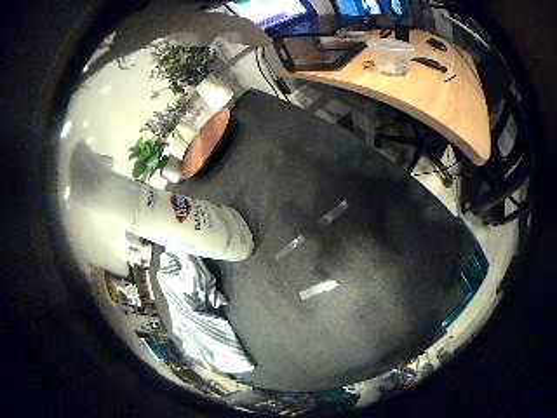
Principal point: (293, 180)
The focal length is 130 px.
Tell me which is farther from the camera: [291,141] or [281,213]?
[291,141]

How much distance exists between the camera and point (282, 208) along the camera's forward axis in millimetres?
186

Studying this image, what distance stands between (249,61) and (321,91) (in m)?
0.456

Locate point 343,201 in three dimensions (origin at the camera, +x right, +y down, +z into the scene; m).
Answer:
(0.059, 0.030, 0.155)

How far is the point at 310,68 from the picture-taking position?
1.153 feet

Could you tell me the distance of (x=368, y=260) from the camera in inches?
4.57

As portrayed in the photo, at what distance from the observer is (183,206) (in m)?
0.110

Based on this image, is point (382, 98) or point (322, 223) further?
point (382, 98)

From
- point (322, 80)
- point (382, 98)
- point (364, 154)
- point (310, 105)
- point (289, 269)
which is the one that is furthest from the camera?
point (310, 105)

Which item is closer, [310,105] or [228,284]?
[228,284]

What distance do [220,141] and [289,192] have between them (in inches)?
9.26

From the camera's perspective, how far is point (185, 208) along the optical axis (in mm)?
111

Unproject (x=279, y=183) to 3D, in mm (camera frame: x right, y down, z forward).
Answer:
(-27, 11, 207)

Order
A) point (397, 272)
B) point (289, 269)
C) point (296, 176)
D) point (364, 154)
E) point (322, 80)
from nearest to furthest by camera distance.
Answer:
point (397, 272) → point (289, 269) → point (364, 154) → point (296, 176) → point (322, 80)

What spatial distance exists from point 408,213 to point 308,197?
126mm

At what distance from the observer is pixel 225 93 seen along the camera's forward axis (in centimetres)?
39.1

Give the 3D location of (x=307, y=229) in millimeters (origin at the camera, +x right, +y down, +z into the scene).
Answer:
(14, 66, 159)

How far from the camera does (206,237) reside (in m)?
0.117

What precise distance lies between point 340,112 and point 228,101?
0.820 meters

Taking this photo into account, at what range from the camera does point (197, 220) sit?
117mm

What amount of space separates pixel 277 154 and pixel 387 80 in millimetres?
307

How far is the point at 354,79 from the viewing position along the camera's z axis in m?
0.261

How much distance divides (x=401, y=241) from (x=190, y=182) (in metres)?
0.528
